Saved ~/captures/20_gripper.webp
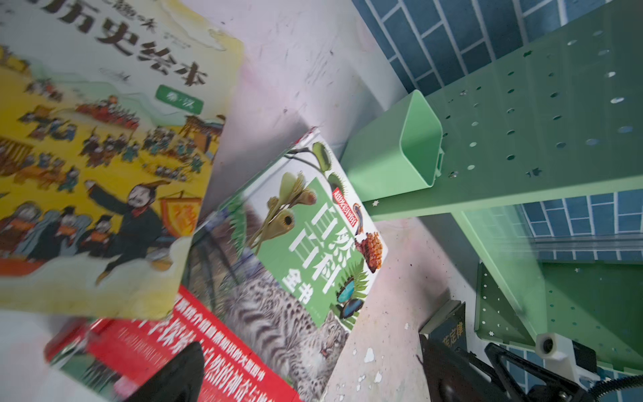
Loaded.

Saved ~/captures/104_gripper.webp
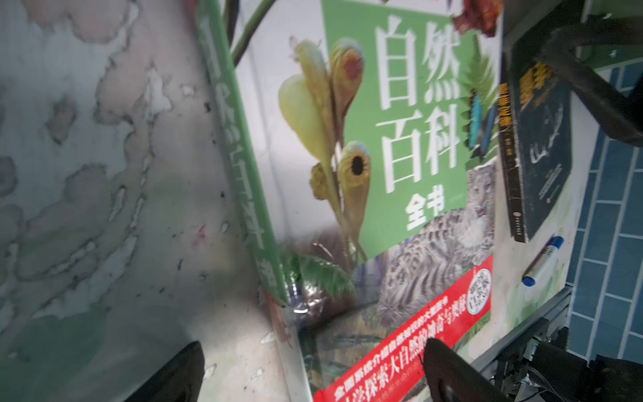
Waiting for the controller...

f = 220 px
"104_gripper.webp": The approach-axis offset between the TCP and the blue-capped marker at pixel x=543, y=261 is 0.217 m.
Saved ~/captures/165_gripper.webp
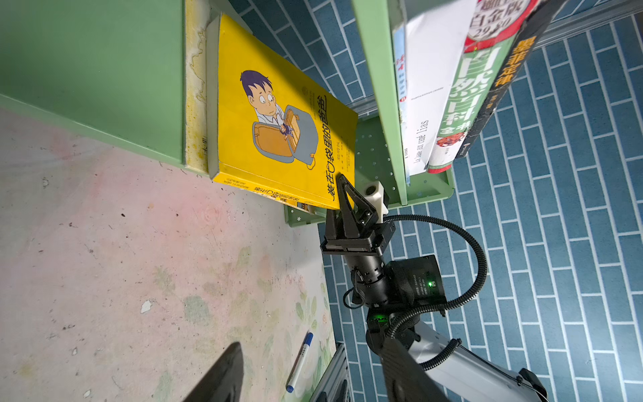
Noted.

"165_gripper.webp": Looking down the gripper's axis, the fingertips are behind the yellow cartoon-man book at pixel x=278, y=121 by 0.188 m.
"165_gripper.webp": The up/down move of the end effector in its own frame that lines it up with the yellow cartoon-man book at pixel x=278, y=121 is 0.068 m up.
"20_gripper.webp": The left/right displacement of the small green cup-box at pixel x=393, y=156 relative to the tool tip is 0.079 m to the right.
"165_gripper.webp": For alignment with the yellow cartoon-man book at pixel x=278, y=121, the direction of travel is left.
